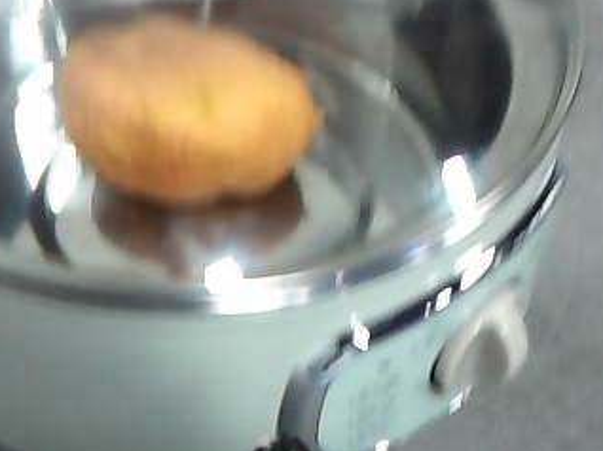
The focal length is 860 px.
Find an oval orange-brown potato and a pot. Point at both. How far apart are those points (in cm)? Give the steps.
Oval orange-brown potato: pixel (188, 114), depth ≈ 29.6 cm
Pot: pixel (122, 340), depth ≈ 21.2 cm
Difference across the image ≈ 7.4 cm
Depth difference = 29.6 − 21.2 = 8.4 cm
Distance = √(difference across the image² + depth difference²) = √(7.4² + 8.4²) = 11.2 cm
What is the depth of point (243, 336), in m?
0.213
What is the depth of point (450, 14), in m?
0.309
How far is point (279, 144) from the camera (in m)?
0.316
